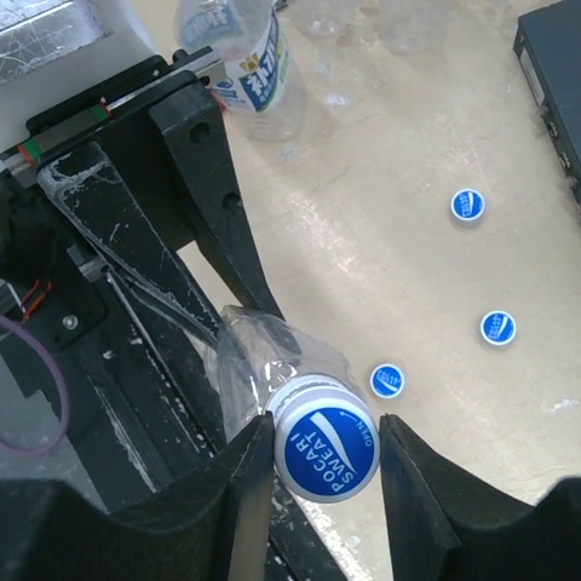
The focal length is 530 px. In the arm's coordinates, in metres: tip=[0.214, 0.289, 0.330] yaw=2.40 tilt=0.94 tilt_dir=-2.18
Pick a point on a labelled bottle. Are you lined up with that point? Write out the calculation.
Labelled bottle: at (256, 55)
Going straight down, the gripper lands at: (327, 426)
Gap right in the image ≈ -0.084 m
Gap up in the image ≈ 0.254 m
Image right, in the arm's axes = (cos(yaw), sin(yaw)) = (cos(2.40), sin(2.40)) = (-0.737, 0.675)
Image up, in the arm's axes = (-sin(yaw), cos(yaw)) = (-0.675, -0.737)
Move = gap right × image right + gap up × image up = -0.084 × (-0.737, 0.675) + 0.254 × (-0.675, -0.737) = (-0.110, -0.244) m
Target = tip + move = (0.214, 0.289) + (-0.110, -0.244) = (0.104, 0.045) m
Distance to move = √((-0.110)² + (-0.244)²) = 0.268 m
Lined up (within 0.02 m)? 0.268 ≥ 0.02, so no
